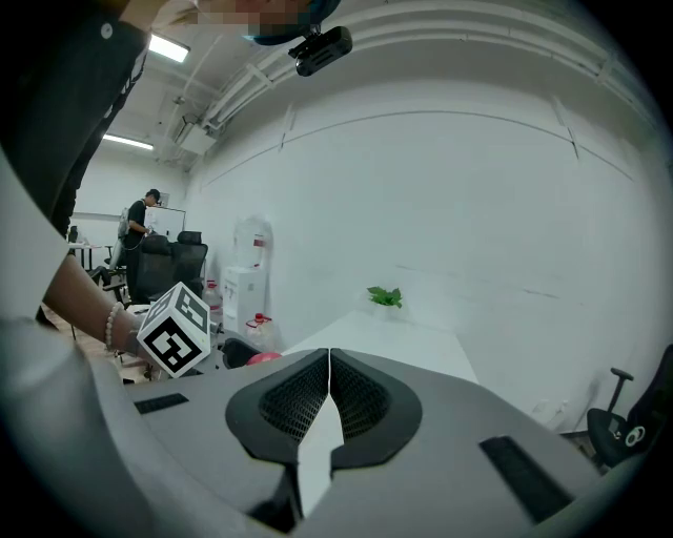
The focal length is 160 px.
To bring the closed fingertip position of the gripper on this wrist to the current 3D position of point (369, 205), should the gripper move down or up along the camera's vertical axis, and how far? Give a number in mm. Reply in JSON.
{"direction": "up", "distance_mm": 441}

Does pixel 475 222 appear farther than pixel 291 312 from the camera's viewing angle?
No

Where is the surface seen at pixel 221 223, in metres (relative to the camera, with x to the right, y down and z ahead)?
(-1.499, -0.593, 1.761)

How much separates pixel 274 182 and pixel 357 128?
829 mm

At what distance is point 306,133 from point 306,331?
166.2 cm

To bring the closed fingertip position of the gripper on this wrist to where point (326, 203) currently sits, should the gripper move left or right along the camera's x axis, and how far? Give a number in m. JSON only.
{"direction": "left", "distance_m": 0.065}

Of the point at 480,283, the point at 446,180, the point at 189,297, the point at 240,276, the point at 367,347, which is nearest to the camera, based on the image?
the point at 189,297

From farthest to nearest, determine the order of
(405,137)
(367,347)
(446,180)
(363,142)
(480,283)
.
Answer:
(363,142) > (405,137) > (446,180) > (480,283) > (367,347)

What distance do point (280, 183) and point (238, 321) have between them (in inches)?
48.17

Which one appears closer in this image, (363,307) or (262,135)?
(363,307)

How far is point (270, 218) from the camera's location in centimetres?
131.3

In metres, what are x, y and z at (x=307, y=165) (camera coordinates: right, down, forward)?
(-0.233, -0.824, 1.126)

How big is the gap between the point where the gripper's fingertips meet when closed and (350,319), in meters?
0.723

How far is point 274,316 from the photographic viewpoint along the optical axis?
51.72 inches

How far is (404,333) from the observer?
2.266 feet

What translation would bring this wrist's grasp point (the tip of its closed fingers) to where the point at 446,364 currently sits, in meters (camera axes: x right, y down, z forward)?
(0.398, 0.288, 0.346)

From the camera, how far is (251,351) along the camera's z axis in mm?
236

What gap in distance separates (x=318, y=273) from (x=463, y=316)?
0.922 m

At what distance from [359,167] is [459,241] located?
2.479 ft

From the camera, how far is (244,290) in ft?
3.835

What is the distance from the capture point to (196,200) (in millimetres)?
2342

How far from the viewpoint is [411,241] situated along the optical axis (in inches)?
32.45

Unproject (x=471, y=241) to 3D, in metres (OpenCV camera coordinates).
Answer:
(0.699, -0.144, 0.675)

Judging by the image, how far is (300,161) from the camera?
116.0 centimetres

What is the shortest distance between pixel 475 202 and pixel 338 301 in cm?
100.2

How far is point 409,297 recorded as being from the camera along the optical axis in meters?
0.834

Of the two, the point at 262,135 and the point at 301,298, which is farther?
the point at 262,135
